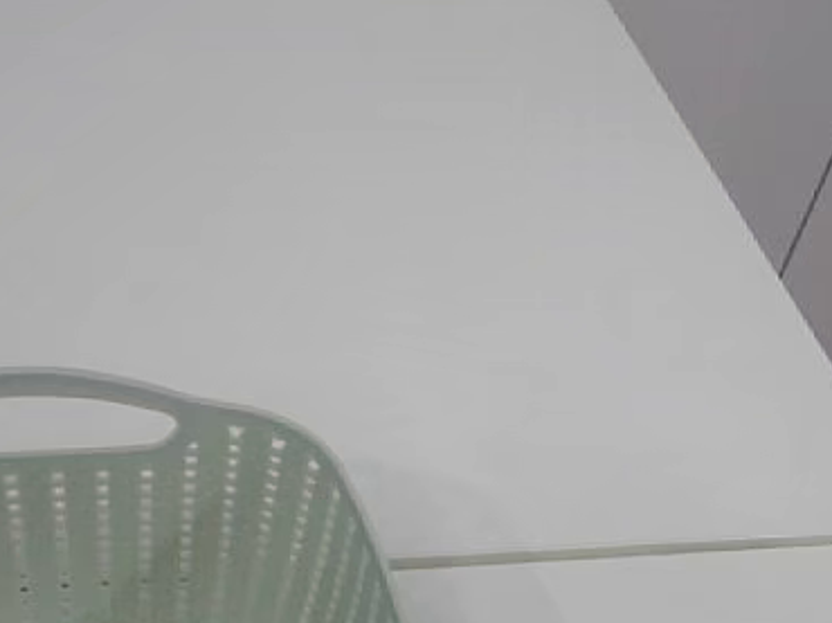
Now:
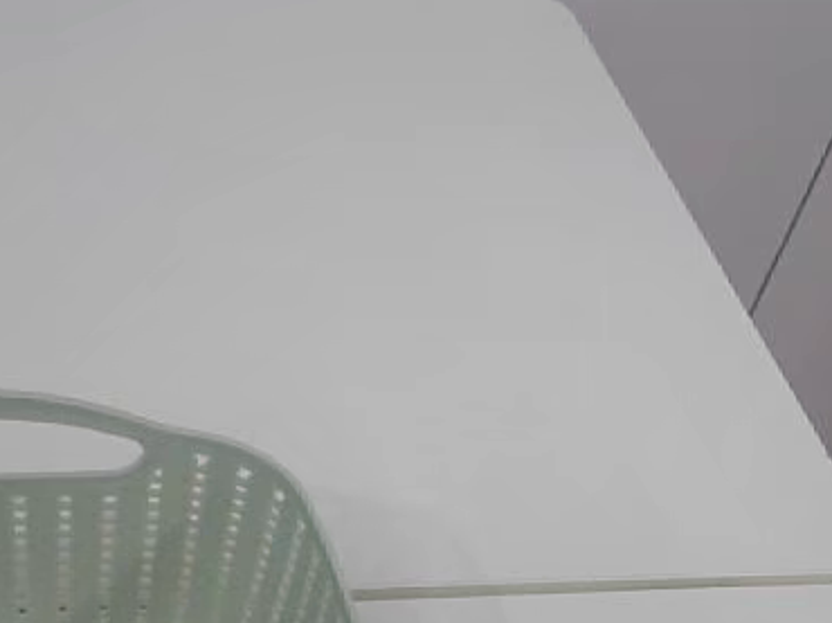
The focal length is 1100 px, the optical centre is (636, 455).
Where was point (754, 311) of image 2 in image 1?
[783, 274]
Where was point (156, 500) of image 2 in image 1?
[192, 473]
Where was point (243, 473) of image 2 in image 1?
[277, 444]
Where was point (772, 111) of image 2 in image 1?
[797, 68]
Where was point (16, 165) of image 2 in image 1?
[43, 146]
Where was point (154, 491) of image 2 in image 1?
[189, 464]
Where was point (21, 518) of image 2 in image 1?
[59, 494]
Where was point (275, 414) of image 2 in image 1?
[307, 387]
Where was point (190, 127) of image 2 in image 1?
[212, 102]
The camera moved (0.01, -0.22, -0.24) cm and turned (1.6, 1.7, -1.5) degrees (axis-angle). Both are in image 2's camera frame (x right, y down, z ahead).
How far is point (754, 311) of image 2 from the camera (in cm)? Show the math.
Match in image 1: (783, 274)
Lens distortion: small
With the camera's turn undone = (783, 274) rotated by (-1.6, -1.7, 1.5) degrees = (754, 309)
Disparity in y = 309 - 311 = -2 px, too small to triangulate
Depth ≈ 117.3 cm
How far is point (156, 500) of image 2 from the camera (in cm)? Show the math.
Match in image 1: (192, 473)
Lens distortion: small
With the camera's turn undone = (192, 473) rotated by (-1.6, -1.7, 1.5) degrees = (153, 492)
Disparity in y = 492 - 500 = -8 px, too small to triangulate
Depth ≈ 30.5 cm
